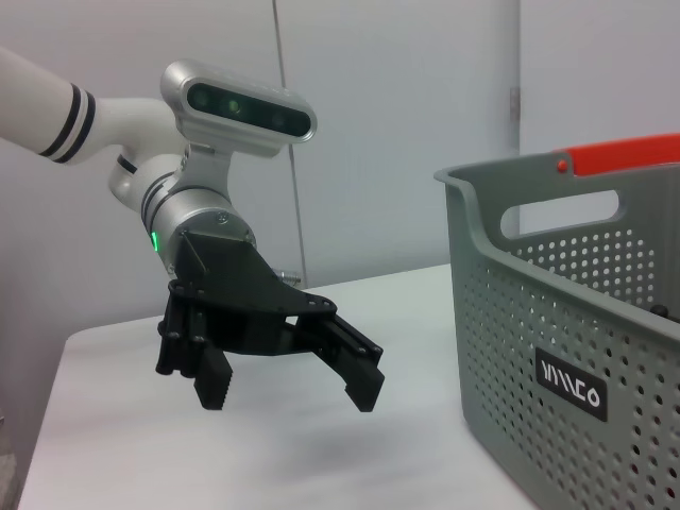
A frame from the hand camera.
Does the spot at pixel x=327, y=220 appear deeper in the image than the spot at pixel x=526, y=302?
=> yes
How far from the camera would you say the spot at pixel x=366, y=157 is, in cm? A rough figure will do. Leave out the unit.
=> 86
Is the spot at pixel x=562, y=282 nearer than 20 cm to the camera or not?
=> no
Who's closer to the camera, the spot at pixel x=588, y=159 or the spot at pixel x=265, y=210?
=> spot at pixel x=588, y=159
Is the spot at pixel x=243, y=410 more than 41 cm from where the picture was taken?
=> yes
